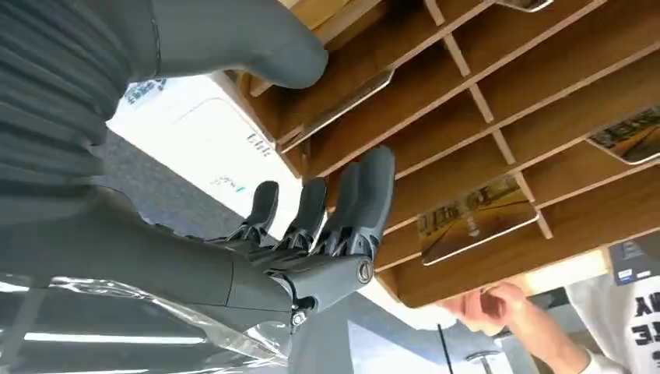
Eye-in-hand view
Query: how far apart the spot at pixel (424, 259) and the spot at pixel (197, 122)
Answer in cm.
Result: 17.4 centimetres
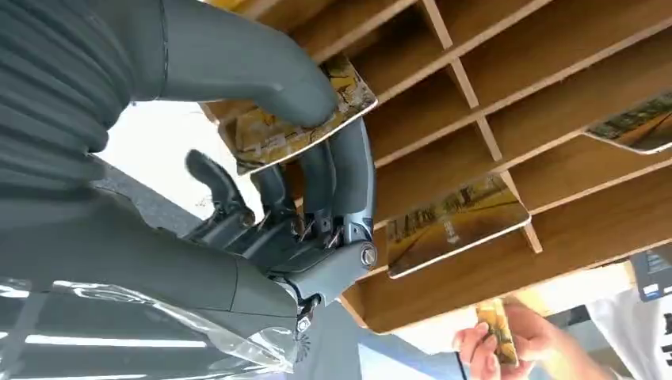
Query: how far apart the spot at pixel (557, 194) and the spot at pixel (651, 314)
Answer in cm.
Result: 73.1 centimetres
